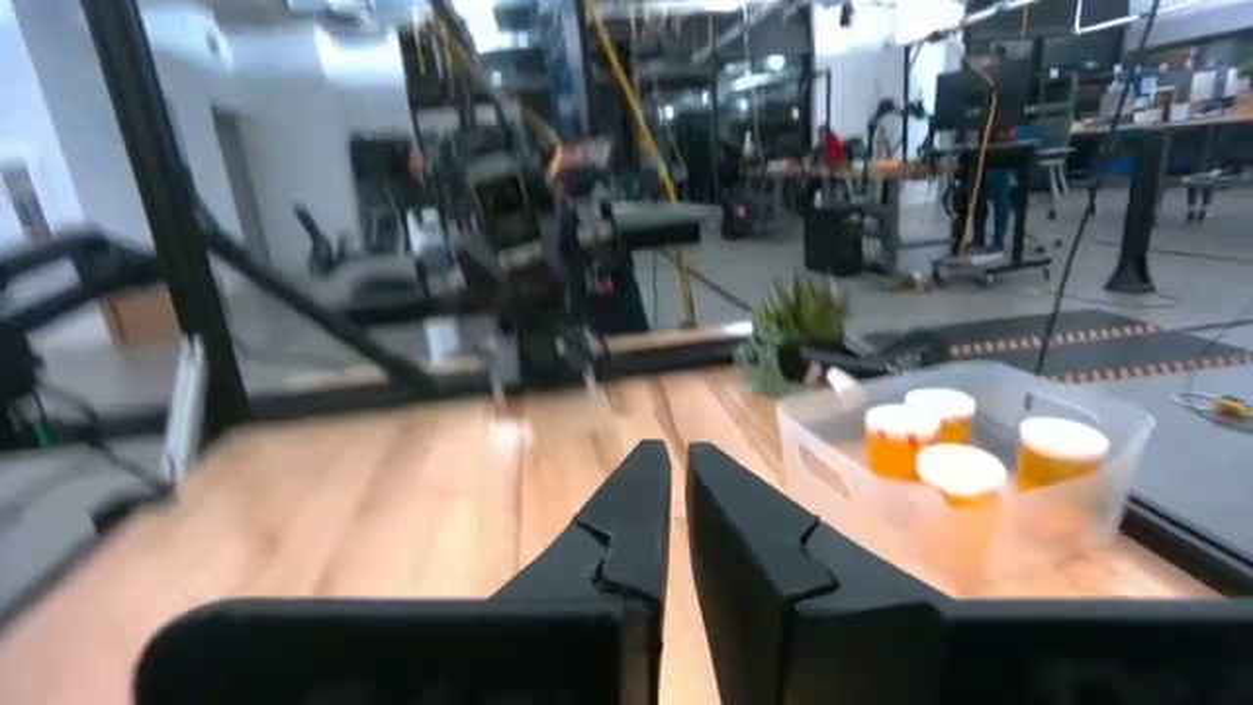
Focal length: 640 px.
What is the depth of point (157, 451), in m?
0.655
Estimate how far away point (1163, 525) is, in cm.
38.2
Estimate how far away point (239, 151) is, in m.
3.265
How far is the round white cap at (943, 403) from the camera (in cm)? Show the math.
Real size ≈ 4.6 cm
Opposite edges: (907, 403), (975, 403)
Apparent size = 975 − 907 = 68 px
Distance = focal length × real size / apparent size = 640 × 4.6 / 68 = 43.3 cm
